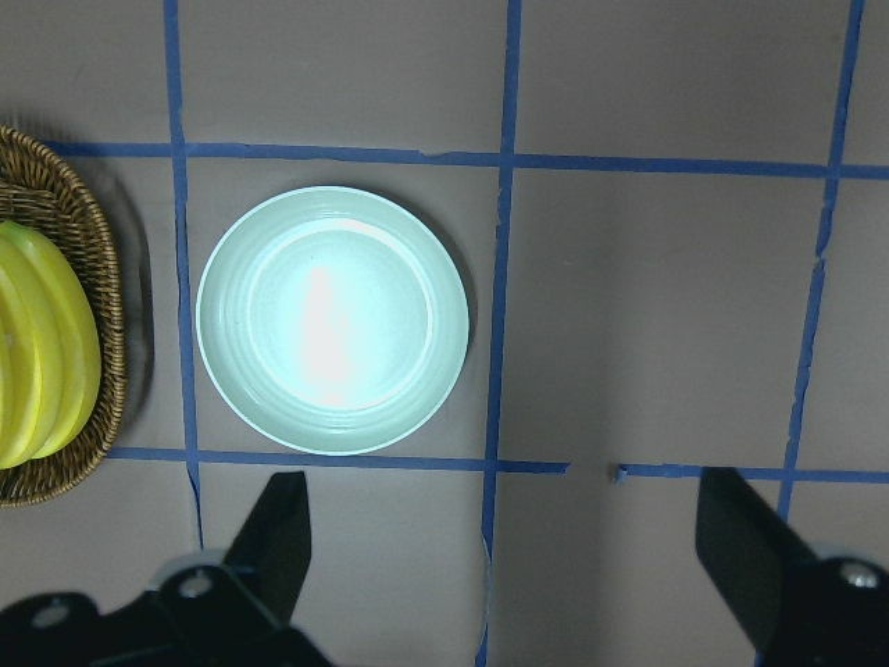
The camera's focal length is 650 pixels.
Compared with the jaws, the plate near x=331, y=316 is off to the left.
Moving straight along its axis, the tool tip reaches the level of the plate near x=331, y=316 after 33 centimetres.
